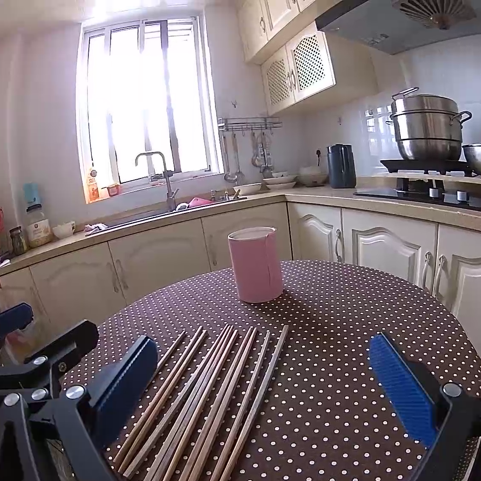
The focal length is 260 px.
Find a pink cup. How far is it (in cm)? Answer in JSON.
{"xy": [256, 263], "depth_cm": 41.9}
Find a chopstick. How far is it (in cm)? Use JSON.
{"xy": [241, 438], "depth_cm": 18.8}
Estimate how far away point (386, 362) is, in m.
0.09
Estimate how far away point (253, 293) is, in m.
0.44
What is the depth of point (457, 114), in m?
0.62
